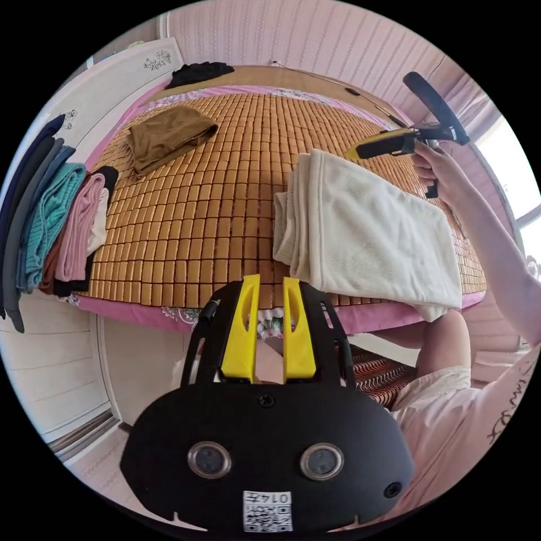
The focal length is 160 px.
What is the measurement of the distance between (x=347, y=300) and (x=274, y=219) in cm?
22.2

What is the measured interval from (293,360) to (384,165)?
27.66 inches

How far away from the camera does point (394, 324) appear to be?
0.334 metres

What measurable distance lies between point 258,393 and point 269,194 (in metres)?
0.347

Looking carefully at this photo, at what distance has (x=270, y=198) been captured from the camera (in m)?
0.315

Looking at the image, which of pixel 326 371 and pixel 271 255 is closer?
pixel 326 371

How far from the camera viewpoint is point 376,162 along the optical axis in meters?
0.414

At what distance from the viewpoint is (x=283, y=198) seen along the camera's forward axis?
0.290 metres

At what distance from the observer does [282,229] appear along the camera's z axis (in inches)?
11.12

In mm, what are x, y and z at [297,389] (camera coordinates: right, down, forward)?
(9, 42, 49)

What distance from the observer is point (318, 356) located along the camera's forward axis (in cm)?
6.6

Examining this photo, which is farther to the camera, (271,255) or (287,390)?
(271,255)

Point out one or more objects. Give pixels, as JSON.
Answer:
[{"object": "bamboo mat", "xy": [214, 186]}]

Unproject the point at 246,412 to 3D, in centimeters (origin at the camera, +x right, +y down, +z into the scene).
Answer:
(-0.9, 4.7, 4.1)

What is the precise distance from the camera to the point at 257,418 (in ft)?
0.131

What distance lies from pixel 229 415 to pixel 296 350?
0.041 m

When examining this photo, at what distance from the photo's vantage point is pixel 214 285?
0.881 ft
